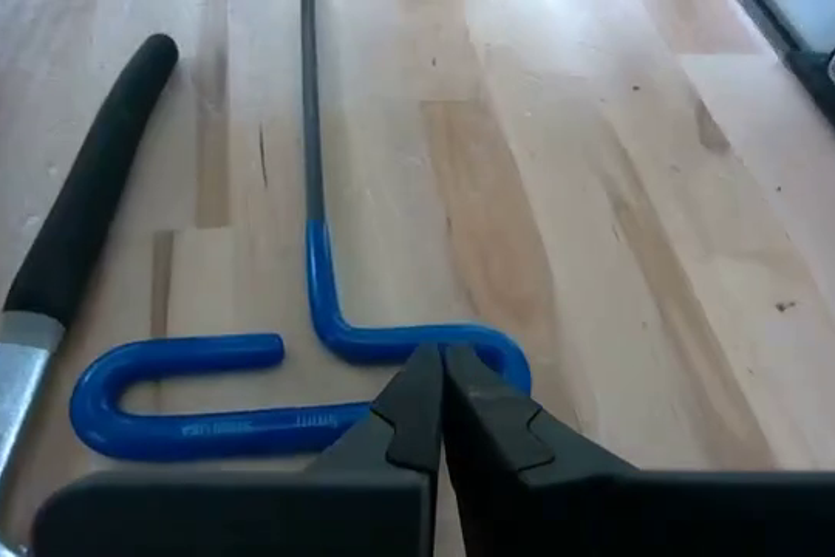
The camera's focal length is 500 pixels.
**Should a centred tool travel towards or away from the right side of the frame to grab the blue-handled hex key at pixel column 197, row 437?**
Away from

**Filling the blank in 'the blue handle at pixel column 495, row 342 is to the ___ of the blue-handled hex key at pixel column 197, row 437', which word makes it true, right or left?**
Right

